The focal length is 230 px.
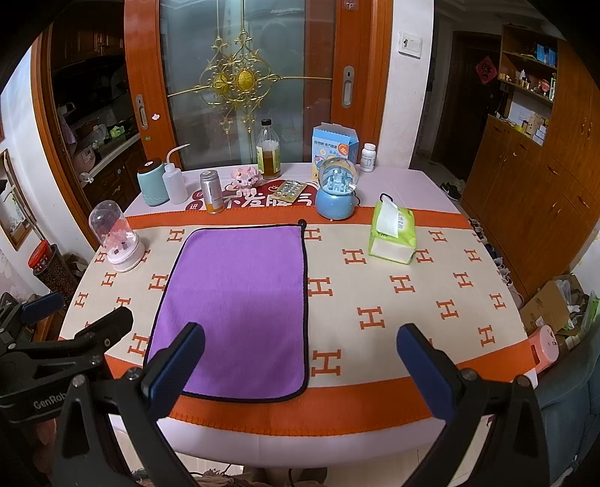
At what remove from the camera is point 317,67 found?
58.4 cm

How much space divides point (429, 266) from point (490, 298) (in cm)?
18.6

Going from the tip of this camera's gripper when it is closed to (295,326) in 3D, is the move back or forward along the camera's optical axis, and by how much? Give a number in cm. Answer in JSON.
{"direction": "forward", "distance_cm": 24.8}

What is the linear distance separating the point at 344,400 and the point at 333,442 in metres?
0.071

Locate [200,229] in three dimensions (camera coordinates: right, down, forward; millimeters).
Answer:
(-253, -71, 534)

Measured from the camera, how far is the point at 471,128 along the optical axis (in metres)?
1.802

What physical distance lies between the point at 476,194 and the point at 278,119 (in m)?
2.057

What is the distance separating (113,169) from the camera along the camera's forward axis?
1.158 metres

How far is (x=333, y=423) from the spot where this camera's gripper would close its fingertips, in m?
0.252

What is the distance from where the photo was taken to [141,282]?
0.432 meters

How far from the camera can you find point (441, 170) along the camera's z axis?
8.630 feet

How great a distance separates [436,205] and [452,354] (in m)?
0.500

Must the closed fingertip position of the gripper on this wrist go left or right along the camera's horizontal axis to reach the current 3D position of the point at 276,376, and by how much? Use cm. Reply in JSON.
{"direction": "left", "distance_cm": 3.8}

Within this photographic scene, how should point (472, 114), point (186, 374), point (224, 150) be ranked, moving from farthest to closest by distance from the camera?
point (472, 114) → point (224, 150) → point (186, 374)

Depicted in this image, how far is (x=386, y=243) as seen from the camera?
0.455m

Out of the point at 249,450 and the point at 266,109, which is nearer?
the point at 249,450

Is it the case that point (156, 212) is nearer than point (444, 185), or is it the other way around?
point (156, 212)

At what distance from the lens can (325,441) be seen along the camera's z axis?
249mm

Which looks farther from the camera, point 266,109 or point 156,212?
point 266,109

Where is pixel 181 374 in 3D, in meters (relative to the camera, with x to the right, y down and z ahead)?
(-0.054, 0.053, 0.084)

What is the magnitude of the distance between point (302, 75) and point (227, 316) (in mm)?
779

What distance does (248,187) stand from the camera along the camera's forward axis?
642 mm

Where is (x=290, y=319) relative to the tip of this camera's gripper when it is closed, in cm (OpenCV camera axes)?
(-2.0, 7.0, 25.7)

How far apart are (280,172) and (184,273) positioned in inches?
19.17

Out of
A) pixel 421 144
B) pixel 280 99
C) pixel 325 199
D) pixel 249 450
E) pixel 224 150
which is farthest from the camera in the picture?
pixel 421 144

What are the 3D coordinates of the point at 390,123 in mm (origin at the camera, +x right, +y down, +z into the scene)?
(331, -497, 701)

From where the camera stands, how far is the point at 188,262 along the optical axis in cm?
46.5
